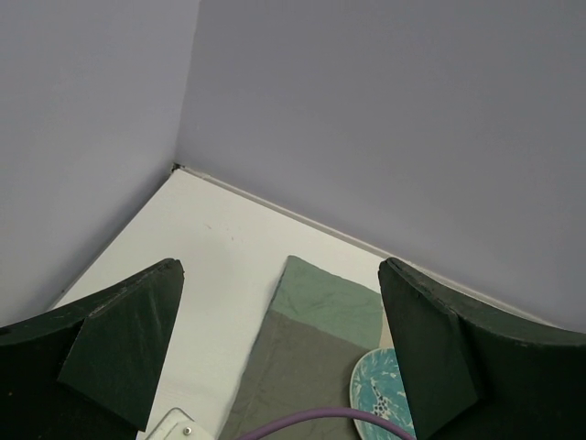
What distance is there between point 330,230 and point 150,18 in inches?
Going straight from point 330,230 to point 150,18 covers 21.7 inches.
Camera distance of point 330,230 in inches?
Along the camera's viewing axis, point 330,230 is 33.8 inches out.
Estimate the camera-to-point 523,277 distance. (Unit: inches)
Point 523,277 appears at a camera distance of 33.5 inches.
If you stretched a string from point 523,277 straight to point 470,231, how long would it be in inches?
Going straight from point 523,277 to point 470,231 covers 7.7 inches.
